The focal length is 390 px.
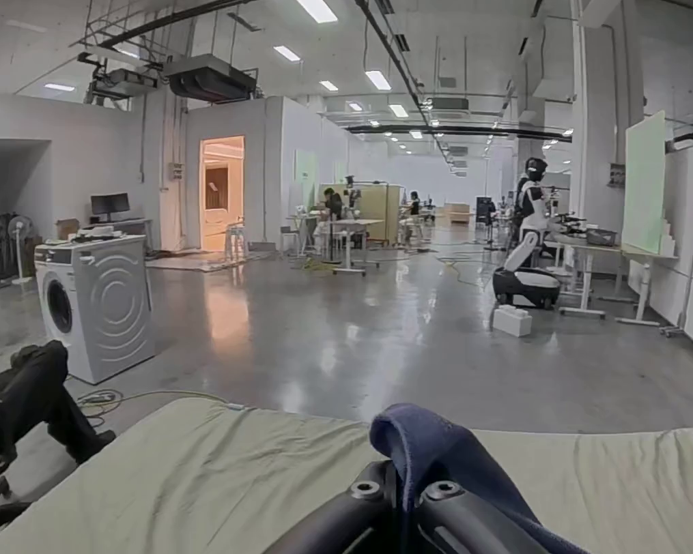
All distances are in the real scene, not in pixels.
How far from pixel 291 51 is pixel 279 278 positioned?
15.021 feet

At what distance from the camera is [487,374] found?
2307 mm

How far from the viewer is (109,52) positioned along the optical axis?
4.803 metres

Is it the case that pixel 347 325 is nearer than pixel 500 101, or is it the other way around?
pixel 347 325

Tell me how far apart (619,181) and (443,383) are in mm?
4575

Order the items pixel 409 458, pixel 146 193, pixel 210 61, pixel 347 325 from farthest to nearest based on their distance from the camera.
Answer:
pixel 146 193, pixel 210 61, pixel 347 325, pixel 409 458

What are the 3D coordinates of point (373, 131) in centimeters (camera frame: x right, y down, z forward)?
(45.3, -279.2, 711.5)

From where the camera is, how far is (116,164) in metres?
6.436

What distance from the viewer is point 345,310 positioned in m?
3.802

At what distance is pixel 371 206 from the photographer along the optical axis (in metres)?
7.112

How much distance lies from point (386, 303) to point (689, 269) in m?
3.010

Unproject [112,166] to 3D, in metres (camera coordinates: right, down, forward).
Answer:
(-4.417, -2.073, 6.359)

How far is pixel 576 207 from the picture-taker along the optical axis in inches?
200.33

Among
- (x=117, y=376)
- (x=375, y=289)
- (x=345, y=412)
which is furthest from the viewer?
(x=375, y=289)

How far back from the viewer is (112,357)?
7.101 feet

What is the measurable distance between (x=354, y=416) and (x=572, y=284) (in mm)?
3285

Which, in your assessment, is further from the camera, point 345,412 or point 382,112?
point 382,112

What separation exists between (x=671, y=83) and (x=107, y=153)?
9.923 meters

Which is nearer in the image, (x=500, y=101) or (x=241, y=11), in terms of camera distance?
(x=241, y=11)

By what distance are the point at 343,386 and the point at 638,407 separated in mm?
1749

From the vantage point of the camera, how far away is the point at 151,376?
90.07 inches

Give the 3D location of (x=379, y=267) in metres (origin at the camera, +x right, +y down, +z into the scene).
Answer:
(0.487, -0.139, 5.806)

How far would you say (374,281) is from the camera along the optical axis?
5.021m
